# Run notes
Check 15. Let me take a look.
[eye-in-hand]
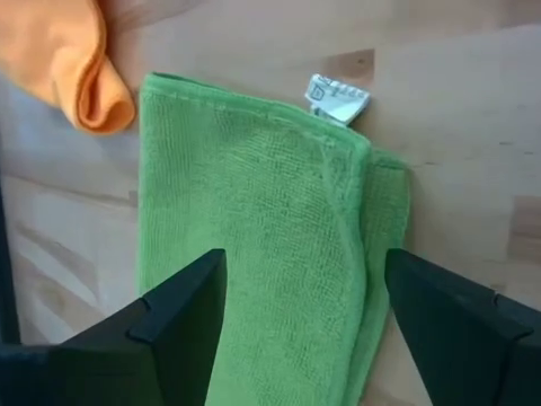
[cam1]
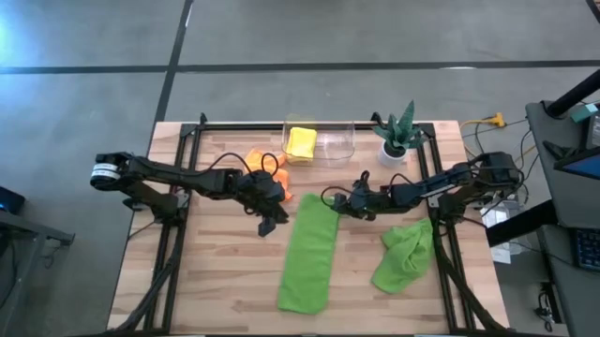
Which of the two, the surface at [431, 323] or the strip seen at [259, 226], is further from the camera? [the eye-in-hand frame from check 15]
strip seen at [259, 226]
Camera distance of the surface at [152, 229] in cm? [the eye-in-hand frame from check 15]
20.5
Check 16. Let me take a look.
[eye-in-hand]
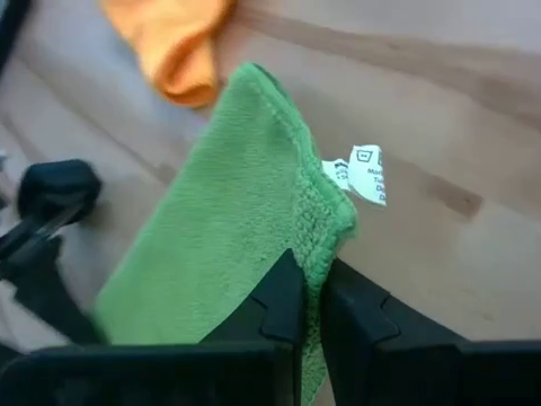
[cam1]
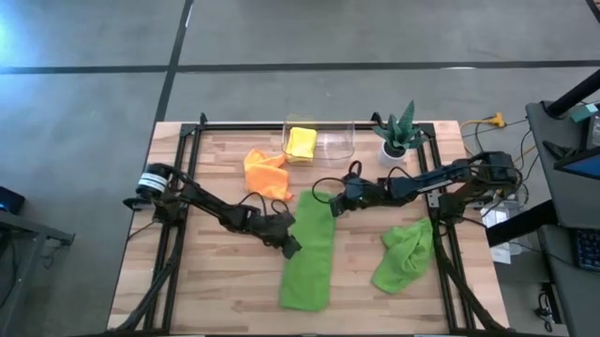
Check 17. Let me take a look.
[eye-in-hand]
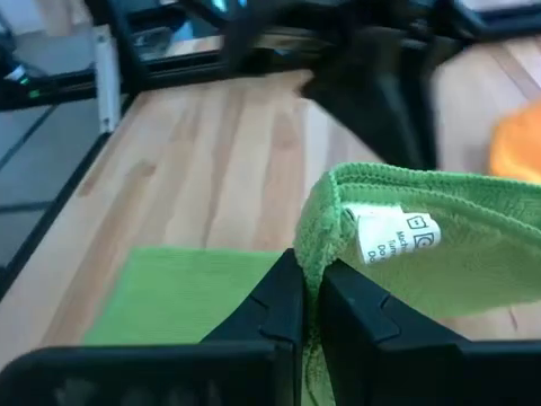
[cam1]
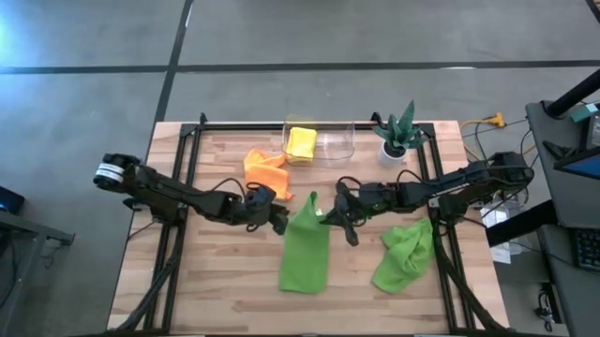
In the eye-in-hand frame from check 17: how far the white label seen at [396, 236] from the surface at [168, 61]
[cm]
58.4
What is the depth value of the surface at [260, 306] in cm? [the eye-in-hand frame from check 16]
7.0
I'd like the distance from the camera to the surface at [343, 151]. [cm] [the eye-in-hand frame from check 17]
39.0
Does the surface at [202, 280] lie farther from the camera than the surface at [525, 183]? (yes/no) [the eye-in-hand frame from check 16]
yes
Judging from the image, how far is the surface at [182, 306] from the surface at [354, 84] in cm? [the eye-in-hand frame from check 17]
21.1
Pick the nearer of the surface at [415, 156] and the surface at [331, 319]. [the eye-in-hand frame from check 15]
surface at [415, 156]
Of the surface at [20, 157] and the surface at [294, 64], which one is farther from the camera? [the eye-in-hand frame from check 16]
surface at [20, 157]
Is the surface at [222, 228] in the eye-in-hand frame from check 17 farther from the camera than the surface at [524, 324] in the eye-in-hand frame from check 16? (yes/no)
yes
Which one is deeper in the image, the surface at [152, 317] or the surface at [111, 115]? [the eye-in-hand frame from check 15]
surface at [111, 115]
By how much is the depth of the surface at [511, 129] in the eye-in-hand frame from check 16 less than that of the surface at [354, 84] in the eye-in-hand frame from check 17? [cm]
6.4
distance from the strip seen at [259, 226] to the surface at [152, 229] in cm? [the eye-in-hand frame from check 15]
7.9
